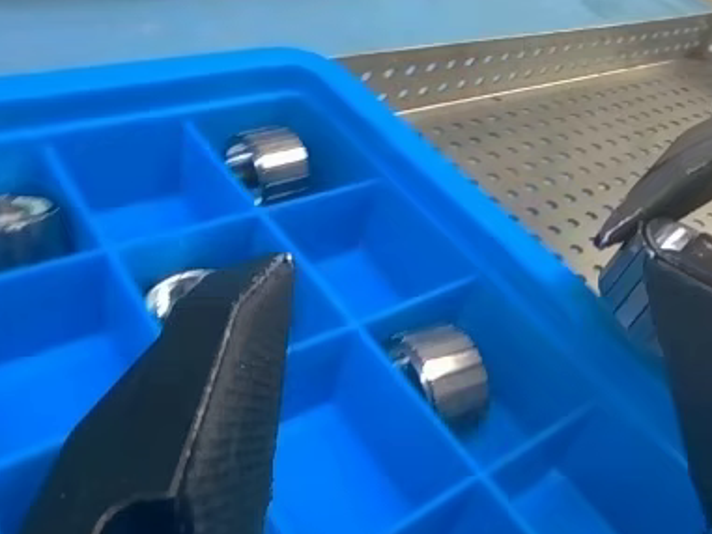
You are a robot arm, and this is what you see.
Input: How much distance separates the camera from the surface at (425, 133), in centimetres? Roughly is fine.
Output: 38 centimetres.
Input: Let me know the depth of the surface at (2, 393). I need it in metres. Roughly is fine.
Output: 0.21 metres.
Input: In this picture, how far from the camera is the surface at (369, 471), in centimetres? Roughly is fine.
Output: 22 centimetres.
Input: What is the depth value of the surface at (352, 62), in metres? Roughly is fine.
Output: 0.35 metres.
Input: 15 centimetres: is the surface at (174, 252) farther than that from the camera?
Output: Yes.
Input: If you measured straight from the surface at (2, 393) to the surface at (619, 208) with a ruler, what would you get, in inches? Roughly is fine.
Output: 7 inches.
